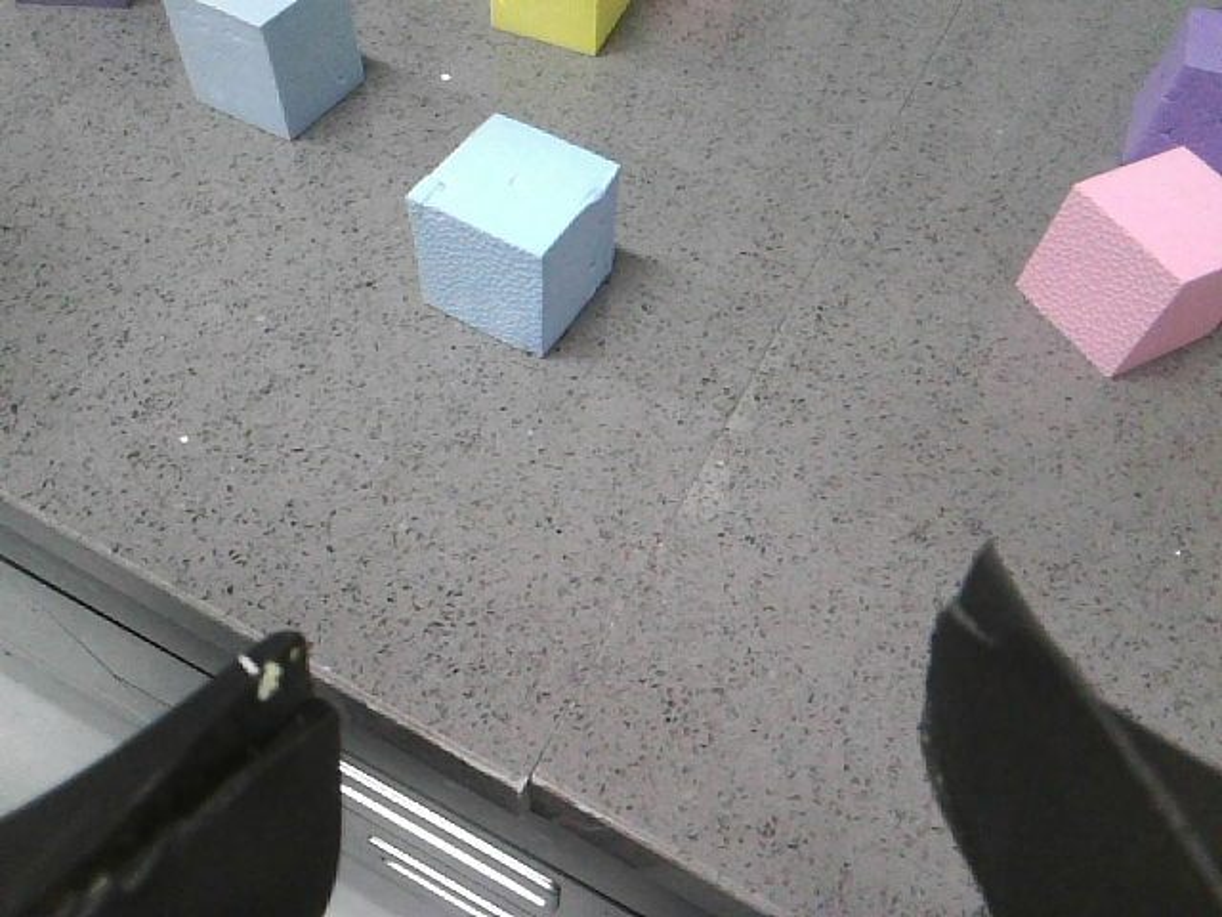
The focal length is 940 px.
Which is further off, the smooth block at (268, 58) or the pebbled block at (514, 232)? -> The smooth block
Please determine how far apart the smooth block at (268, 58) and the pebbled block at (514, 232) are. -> ~16.6 cm
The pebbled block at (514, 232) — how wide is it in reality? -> ~9.0 cm
